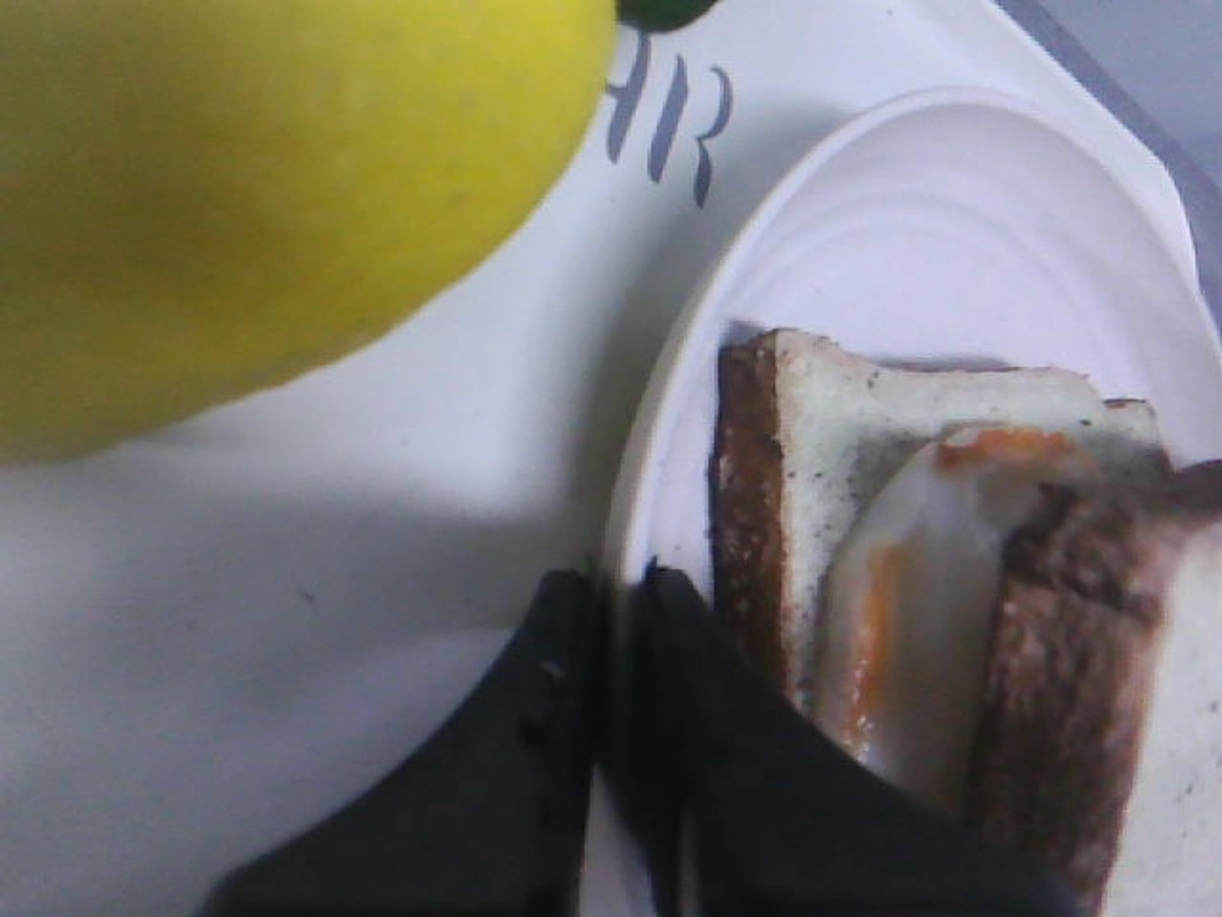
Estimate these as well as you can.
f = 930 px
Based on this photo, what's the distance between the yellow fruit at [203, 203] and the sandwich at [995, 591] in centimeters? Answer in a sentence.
That's roughly 11.6 cm.
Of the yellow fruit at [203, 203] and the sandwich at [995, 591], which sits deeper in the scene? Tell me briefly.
the sandwich
